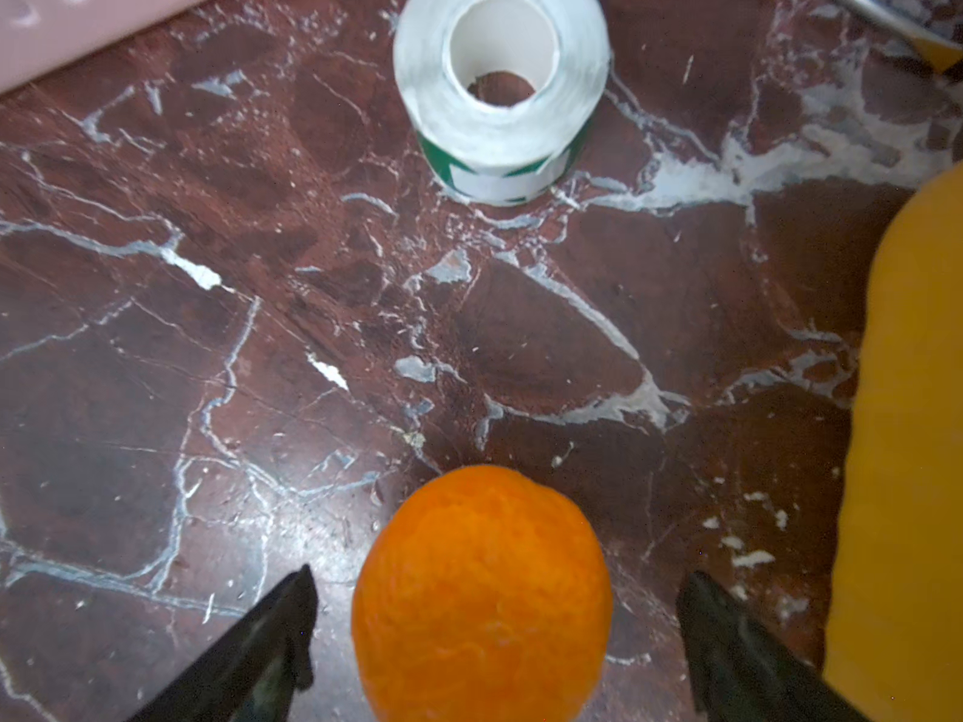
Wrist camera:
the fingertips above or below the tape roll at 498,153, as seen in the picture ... below
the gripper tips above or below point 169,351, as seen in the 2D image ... below
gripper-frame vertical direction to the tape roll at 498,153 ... up
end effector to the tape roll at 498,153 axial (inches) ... 2.0
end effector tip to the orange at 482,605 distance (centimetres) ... 0.8
